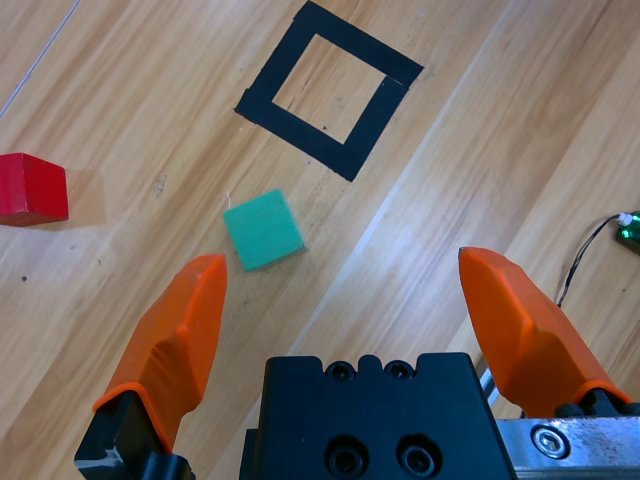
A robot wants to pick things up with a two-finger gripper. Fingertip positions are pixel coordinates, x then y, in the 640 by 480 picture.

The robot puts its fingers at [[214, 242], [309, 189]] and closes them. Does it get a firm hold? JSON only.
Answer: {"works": true}

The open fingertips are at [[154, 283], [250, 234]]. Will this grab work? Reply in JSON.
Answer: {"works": false, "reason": "finger_hits_object"}

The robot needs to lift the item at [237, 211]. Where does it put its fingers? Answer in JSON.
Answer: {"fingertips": [[229, 253], [312, 216]]}

